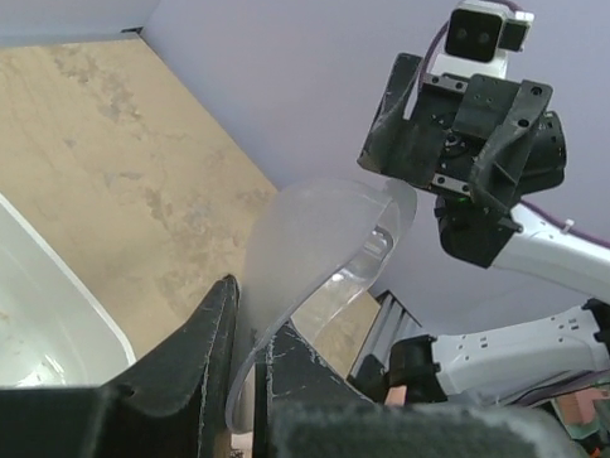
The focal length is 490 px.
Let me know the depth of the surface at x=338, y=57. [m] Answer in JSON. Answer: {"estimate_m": 0.866}
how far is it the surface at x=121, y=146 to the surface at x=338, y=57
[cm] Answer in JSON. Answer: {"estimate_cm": 40.7}
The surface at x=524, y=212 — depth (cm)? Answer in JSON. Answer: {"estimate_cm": 51.2}
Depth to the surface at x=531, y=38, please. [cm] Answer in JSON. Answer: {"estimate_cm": 75.0}
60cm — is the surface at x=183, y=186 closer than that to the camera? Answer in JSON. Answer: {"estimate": false}
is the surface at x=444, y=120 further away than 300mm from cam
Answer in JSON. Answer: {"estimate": true}
